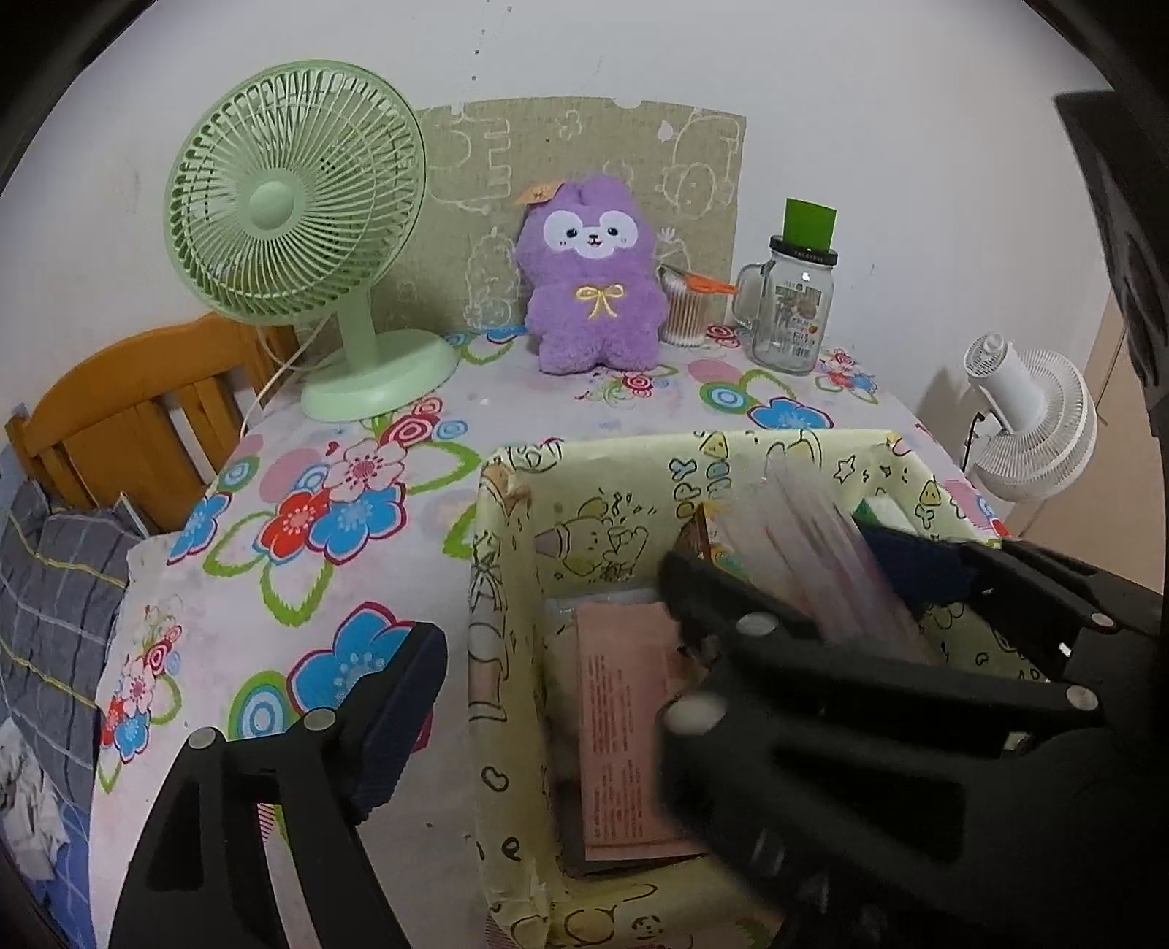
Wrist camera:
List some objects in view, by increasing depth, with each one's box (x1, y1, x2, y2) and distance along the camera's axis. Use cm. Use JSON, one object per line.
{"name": "pink paper packet", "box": [576, 603, 704, 861], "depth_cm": 14.5}
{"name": "purple plush toy", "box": [515, 175, 667, 374], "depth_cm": 36.6}
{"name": "glass mason jar mug", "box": [733, 235, 838, 374], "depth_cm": 38.7}
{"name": "cotton swab container", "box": [659, 266, 736, 347], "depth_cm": 43.4}

